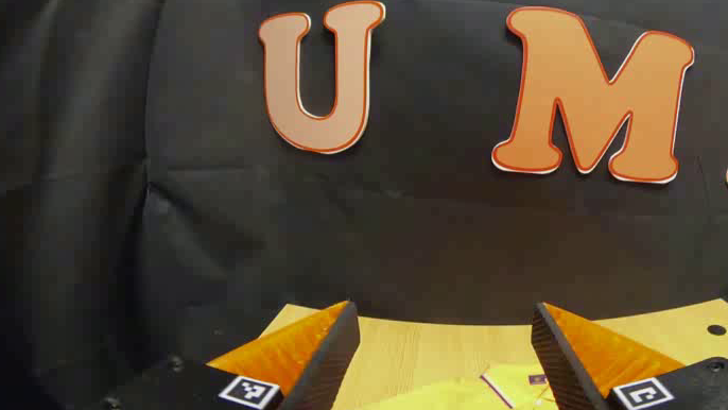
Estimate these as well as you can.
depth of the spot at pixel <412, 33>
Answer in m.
Roughly 0.520m.
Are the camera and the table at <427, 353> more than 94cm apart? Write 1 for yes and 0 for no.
0
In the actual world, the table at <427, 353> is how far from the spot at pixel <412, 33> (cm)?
Roughly 67.4cm.
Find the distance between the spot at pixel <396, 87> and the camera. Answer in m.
Roughly 0.563m.
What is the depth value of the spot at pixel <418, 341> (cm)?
Roughly 64.0cm.
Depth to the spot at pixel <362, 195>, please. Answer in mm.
Roughly 658mm.
